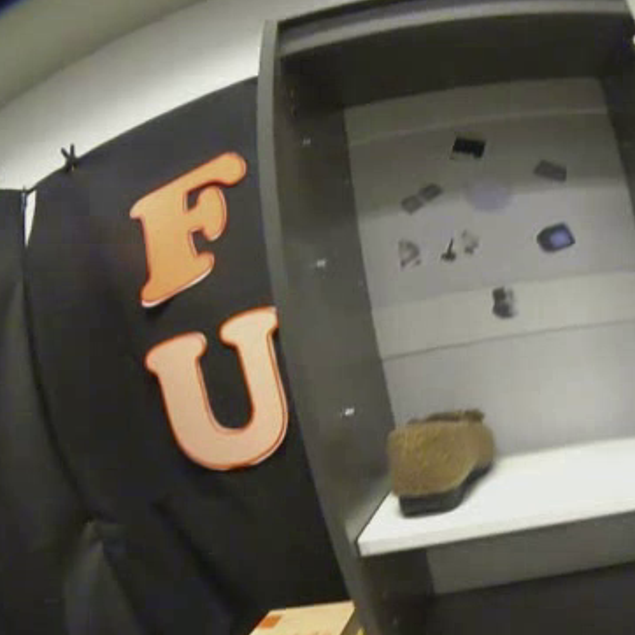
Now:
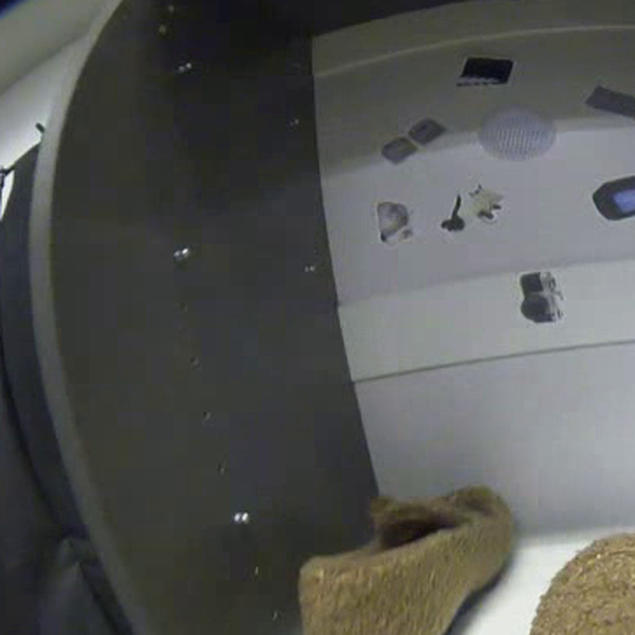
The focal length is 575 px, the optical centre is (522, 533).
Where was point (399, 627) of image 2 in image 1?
[447, 459]
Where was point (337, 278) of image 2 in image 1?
[367, 288]
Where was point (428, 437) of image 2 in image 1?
[432, 394]
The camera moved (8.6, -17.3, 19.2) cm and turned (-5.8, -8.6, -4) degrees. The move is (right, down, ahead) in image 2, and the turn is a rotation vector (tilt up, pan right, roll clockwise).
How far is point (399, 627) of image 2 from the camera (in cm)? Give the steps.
In image 1: (447, 459)
Lens distortion: too large to triangulate
Depth by eye ≈ 30.7 cm
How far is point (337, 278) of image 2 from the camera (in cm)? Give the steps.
In image 1: (367, 288)
Lens distortion: too large to triangulate
Depth by eye ≈ 42.3 cm
